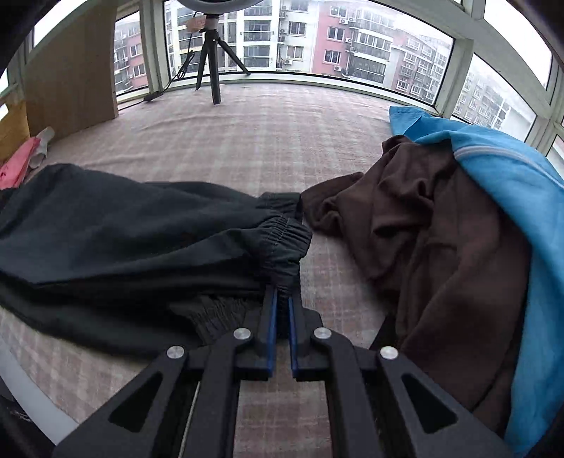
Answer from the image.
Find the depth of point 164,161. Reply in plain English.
Seen from the camera, point 164,161 lies at a depth of 25.3 cm.
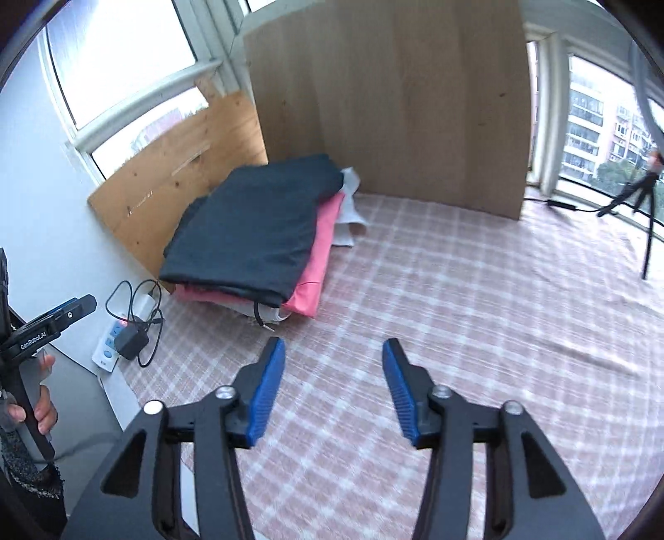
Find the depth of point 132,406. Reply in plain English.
Seen from the camera, point 132,406 lies at a depth of 29.8 cm.
